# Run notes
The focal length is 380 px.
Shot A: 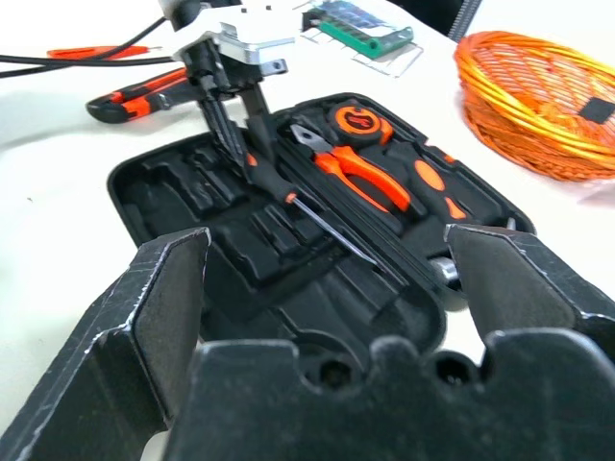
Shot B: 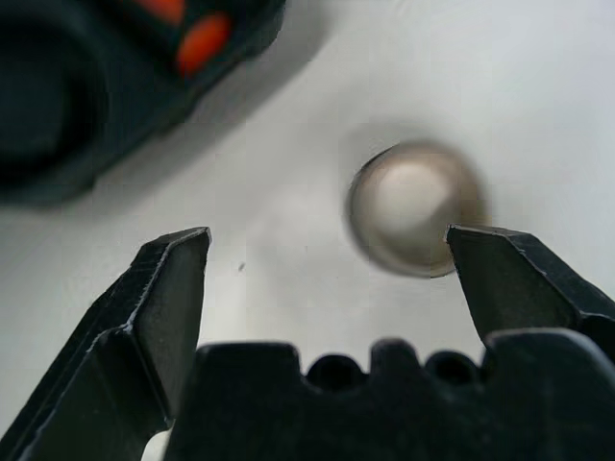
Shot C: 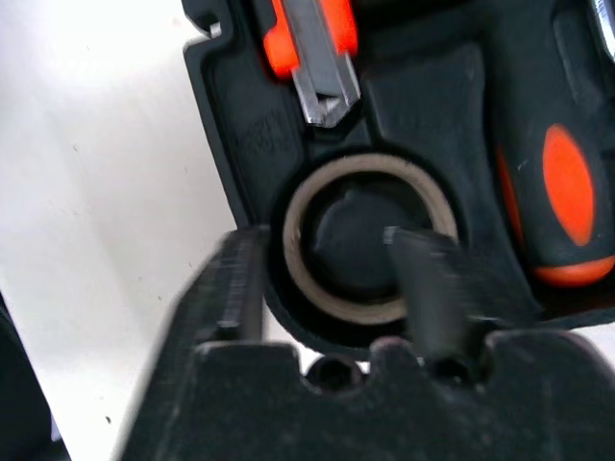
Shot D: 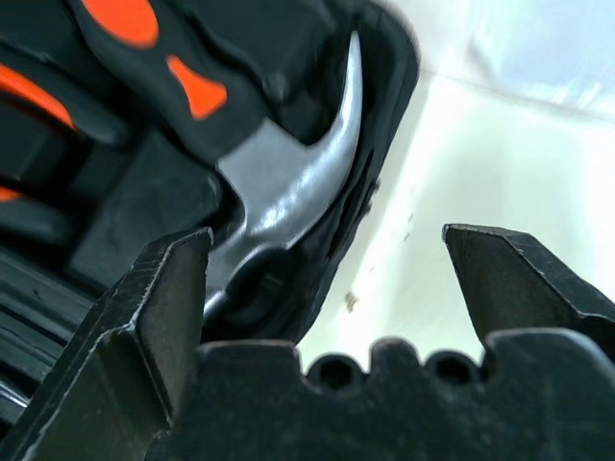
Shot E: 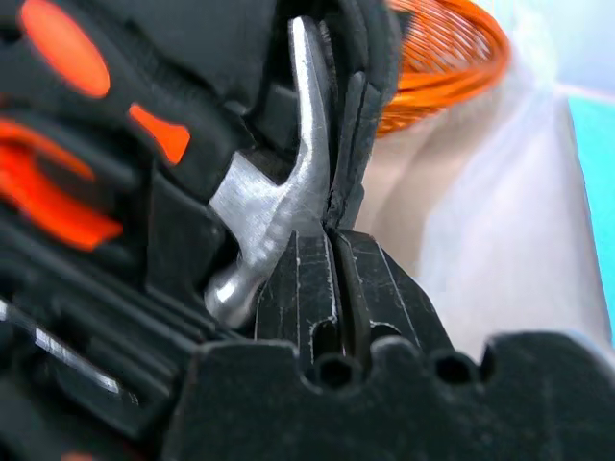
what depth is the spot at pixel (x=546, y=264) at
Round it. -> 0.21 m
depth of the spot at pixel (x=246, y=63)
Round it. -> 0.11 m
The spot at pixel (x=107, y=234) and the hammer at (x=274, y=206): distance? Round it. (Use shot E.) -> 0.08 m
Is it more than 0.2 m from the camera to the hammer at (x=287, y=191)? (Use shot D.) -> No
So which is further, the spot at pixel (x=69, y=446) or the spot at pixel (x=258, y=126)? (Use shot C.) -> The spot at pixel (x=69, y=446)
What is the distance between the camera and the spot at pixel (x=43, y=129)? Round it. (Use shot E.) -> 0.13 m
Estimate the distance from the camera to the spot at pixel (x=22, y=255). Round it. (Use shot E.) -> 0.15 m
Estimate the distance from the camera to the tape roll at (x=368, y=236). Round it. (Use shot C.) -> 0.11 m
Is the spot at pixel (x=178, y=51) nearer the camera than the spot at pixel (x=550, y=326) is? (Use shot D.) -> No
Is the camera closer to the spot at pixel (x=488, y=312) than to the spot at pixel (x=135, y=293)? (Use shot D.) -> No
